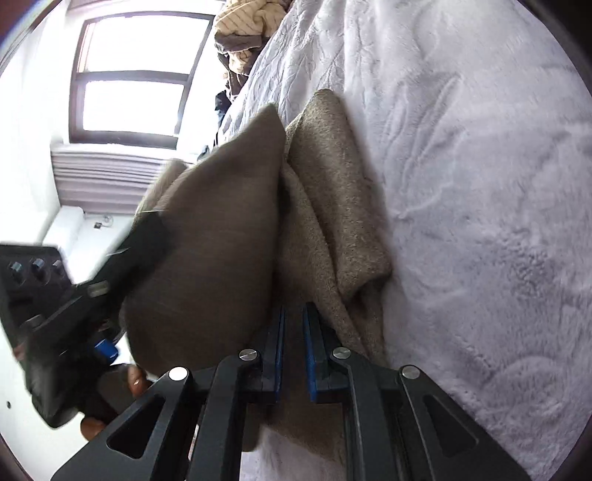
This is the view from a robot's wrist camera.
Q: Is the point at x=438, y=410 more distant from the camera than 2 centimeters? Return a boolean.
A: true
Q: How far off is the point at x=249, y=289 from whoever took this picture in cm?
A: 11.9 centimeters
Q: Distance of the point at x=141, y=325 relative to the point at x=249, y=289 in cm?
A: 6.3 centimeters
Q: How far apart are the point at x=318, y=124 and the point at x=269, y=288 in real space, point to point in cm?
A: 11.7 centimeters
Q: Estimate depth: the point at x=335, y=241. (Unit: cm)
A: 11.6 centimeters
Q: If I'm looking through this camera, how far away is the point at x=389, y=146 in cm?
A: 9.7 centimeters
